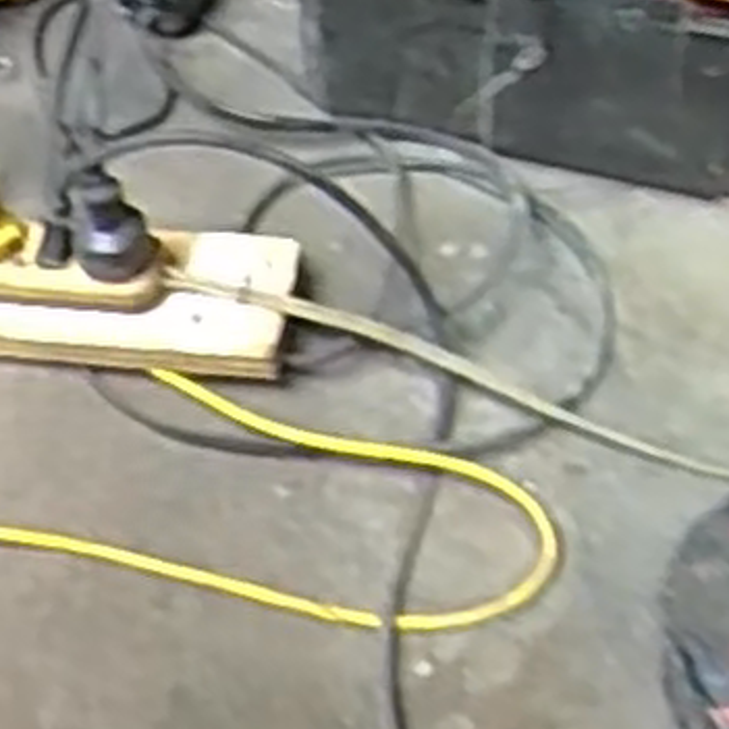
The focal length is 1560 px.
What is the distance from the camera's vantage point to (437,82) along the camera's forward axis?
33.93 inches

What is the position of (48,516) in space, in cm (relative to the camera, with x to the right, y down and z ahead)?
(-15.5, 7.4, 76.4)

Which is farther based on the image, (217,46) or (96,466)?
(217,46)

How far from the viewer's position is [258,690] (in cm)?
70.6

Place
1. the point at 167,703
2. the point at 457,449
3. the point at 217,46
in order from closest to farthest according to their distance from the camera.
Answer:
the point at 167,703 < the point at 457,449 < the point at 217,46

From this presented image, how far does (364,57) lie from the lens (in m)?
0.870

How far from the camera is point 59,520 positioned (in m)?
0.762

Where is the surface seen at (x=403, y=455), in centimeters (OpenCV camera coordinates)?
(1.9, 4.5, 77.1)

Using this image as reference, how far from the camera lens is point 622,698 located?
696 millimetres

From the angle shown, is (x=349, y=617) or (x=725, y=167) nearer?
(x=349, y=617)

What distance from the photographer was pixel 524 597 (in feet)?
2.388

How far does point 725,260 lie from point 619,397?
0.114 m

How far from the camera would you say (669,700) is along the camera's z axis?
69.4 centimetres

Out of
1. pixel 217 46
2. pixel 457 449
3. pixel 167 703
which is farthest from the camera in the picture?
pixel 217 46

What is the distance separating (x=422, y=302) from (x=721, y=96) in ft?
0.601

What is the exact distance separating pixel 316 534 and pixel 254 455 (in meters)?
0.056

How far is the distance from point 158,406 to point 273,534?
9.7 cm

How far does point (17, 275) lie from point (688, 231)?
0.365 m

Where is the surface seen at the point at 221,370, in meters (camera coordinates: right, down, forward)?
(-0.073, 0.003, 0.789)

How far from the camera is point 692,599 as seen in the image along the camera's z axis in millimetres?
720

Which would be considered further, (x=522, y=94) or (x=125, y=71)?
(x=125, y=71)

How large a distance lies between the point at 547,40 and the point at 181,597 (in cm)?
33.6

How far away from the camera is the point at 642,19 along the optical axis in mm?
759
